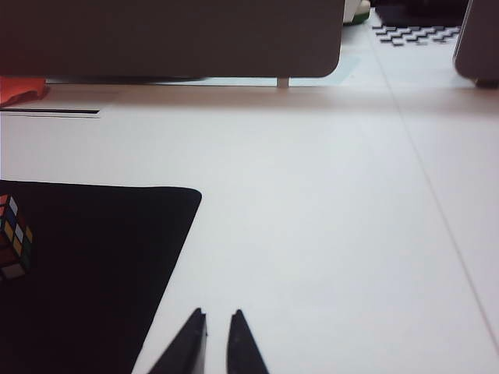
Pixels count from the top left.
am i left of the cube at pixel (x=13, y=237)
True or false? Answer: False
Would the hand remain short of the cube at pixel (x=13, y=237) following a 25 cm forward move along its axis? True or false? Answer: False
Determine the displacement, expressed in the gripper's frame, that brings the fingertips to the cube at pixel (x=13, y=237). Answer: Left: 21.1 cm, down: 12.5 cm, forward: 18.2 cm
